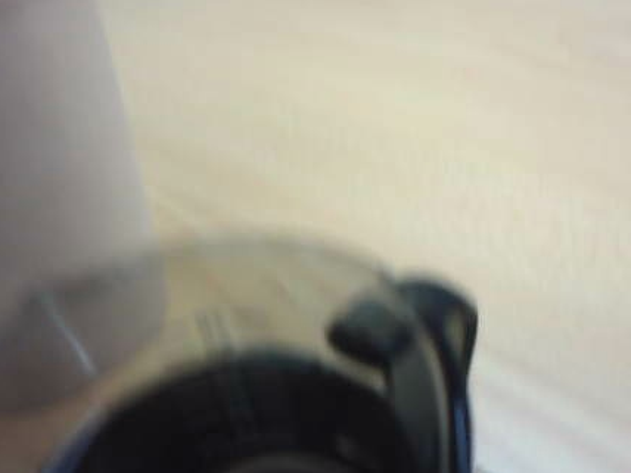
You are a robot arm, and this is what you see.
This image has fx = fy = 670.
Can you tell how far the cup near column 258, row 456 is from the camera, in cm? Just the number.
14
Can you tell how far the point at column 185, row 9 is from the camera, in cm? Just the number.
33
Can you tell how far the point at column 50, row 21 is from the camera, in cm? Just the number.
11
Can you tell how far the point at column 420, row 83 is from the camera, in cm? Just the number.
24
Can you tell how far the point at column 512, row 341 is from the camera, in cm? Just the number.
15
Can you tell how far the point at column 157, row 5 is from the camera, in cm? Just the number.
34
